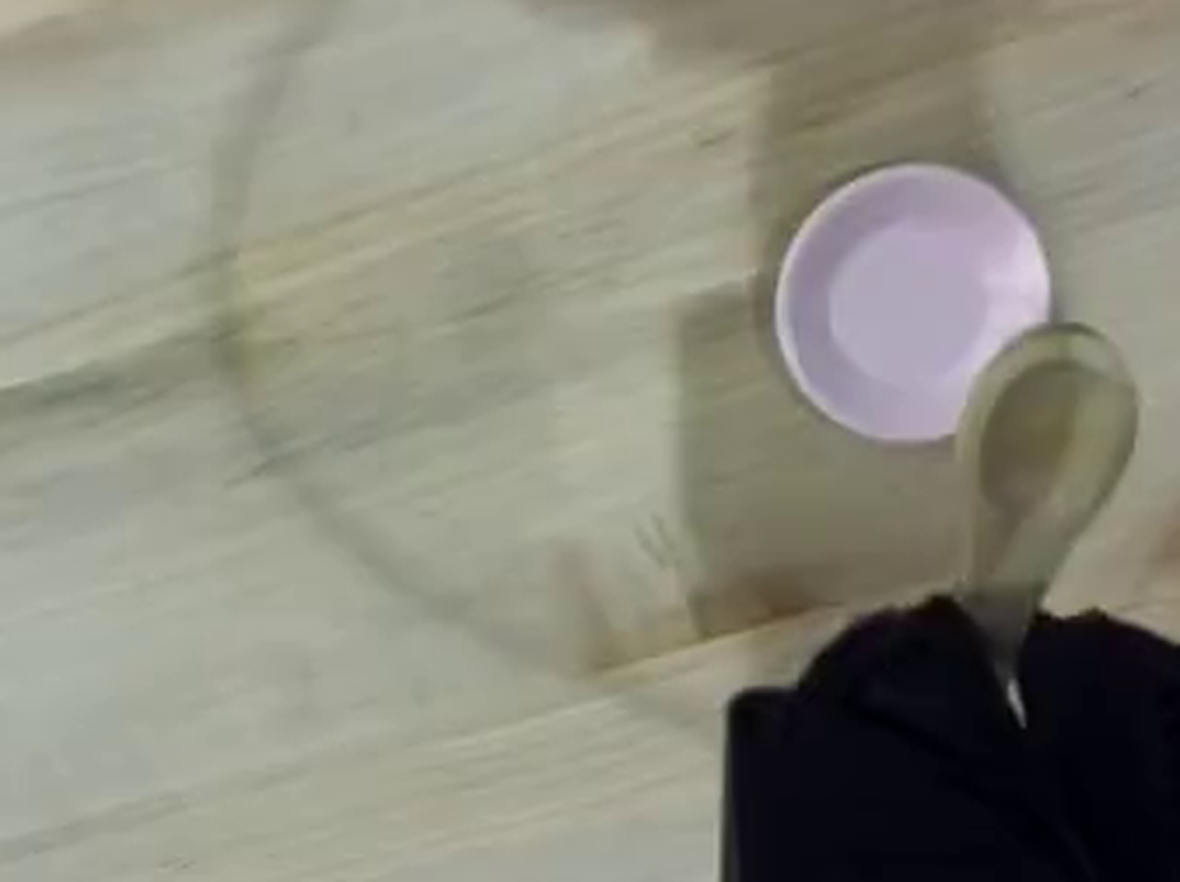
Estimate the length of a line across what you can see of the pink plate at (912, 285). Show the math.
Real size ~ 7.8 cm
Opposite edges: (813, 404), (994, 190)
Size in pixels = sqrt((994 - 813)**2 + (404 - 190)**2) = 280 px
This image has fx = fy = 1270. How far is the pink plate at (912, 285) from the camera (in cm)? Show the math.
Depth = focal length * real size / size in pixels = 1270 * 7.8 / 280 = 35.4 cm
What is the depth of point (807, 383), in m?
0.373
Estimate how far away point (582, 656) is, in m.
0.404
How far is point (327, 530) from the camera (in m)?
0.390
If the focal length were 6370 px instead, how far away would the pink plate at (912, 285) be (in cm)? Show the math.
Depth = focal length * real size / size in pixels = 6370 * 7.8 / 280 = 177.4 cm
